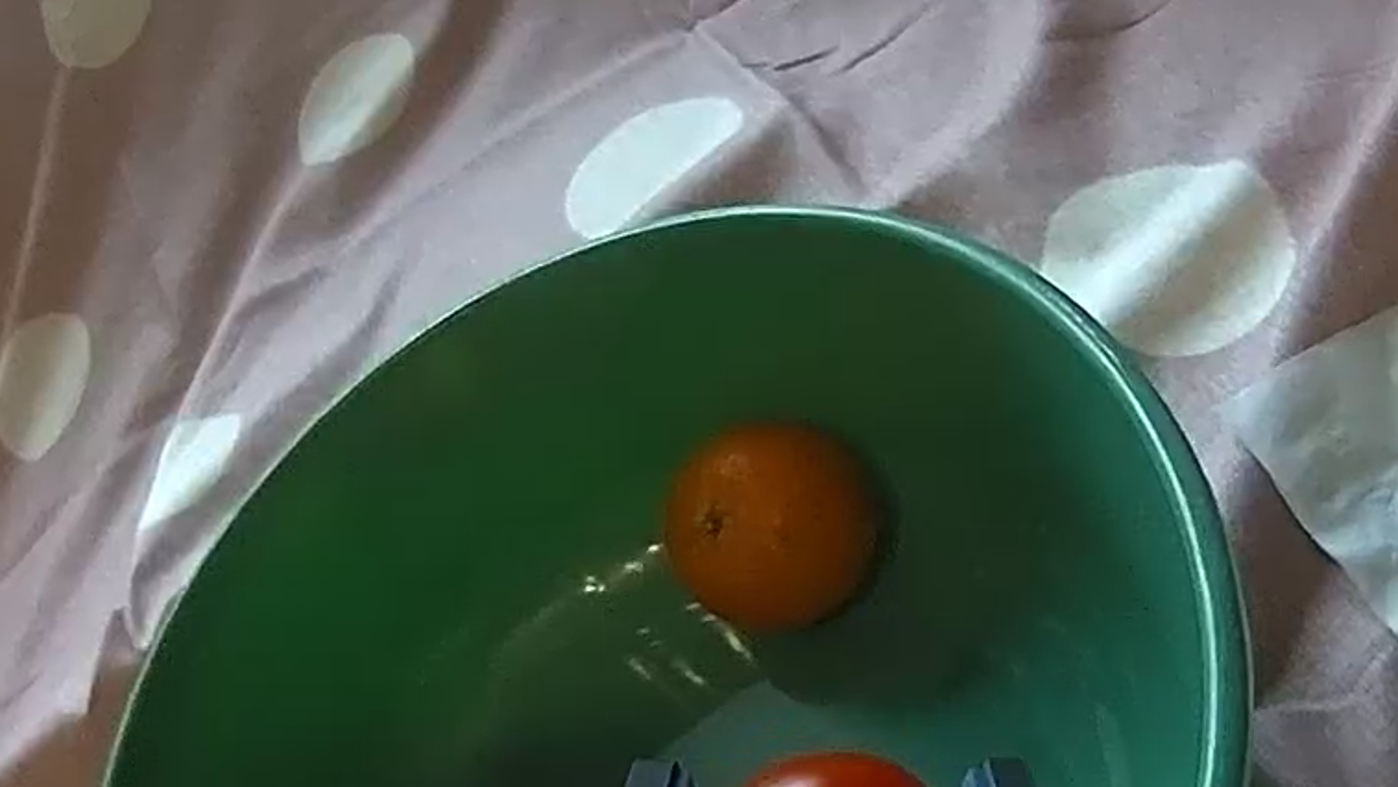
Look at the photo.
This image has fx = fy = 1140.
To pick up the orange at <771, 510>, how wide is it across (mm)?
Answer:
42
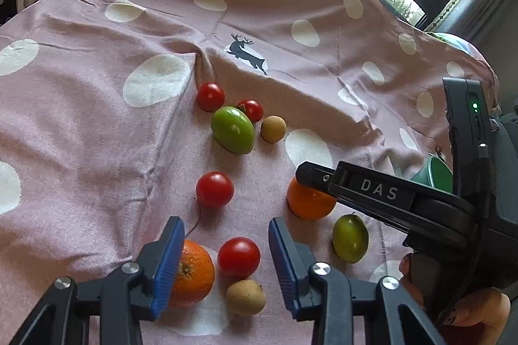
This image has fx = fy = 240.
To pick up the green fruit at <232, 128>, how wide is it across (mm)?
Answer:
45
